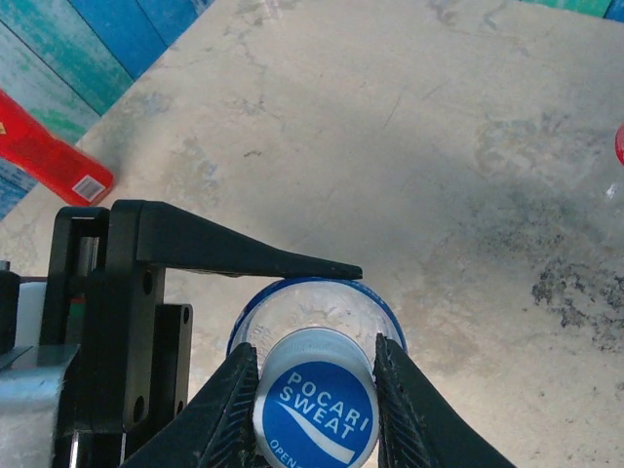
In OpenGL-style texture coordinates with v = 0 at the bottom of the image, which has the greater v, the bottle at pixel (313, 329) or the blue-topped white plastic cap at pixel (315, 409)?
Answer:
the bottle
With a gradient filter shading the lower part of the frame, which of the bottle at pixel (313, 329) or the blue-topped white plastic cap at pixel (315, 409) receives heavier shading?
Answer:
the blue-topped white plastic cap
